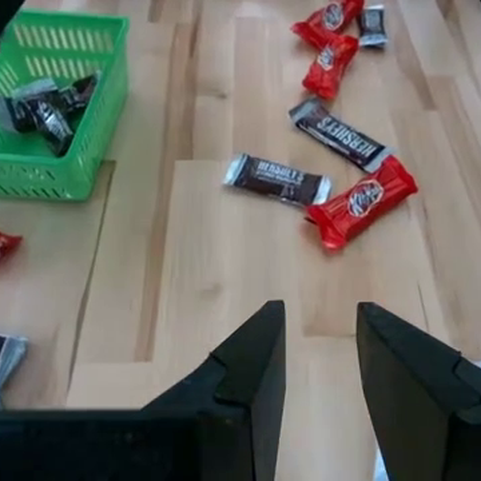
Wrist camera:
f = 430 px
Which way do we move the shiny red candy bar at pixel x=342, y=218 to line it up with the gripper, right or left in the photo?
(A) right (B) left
(B)
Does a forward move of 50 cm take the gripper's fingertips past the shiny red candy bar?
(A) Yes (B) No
(A)
